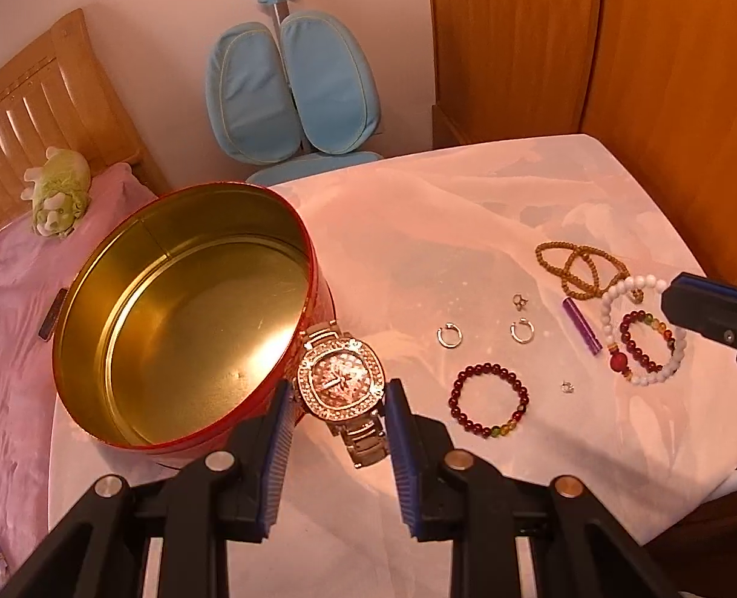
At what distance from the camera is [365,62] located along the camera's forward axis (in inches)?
30.47

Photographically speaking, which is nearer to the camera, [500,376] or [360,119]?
[500,376]

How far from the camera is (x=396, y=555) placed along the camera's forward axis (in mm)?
222

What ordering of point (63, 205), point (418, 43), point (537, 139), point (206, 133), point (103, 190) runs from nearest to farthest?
point (537, 139) → point (63, 205) → point (103, 190) → point (418, 43) → point (206, 133)

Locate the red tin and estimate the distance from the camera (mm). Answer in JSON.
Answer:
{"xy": [185, 321], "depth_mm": 350}

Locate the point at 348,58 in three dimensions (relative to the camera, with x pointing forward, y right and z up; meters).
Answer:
(0.763, -0.037, 0.581)

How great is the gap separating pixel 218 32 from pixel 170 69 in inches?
8.00

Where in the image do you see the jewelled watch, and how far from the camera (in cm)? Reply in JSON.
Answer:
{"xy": [340, 379], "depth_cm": 12.6}

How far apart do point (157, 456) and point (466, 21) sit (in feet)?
3.63

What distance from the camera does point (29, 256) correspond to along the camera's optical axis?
0.84 metres

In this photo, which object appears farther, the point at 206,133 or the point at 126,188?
the point at 206,133

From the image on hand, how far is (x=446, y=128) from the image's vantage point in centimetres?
116.5

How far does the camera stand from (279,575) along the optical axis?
217mm

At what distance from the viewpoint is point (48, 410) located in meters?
0.55

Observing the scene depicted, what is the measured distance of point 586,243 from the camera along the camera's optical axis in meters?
0.36

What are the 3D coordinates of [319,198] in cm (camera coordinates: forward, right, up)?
(42.9, -5.8, 12.1)

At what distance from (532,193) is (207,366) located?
0.40 metres

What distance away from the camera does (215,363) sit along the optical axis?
1.041 ft

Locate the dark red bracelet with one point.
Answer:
(491, 400)

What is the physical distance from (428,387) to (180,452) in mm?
195
